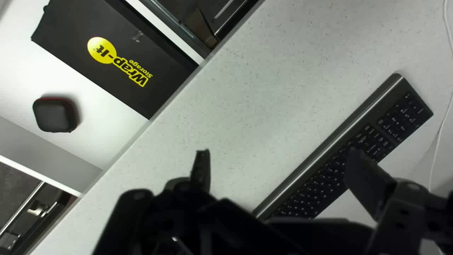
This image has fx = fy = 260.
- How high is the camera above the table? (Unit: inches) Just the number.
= 14.5
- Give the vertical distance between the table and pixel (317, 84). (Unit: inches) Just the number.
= 0.0
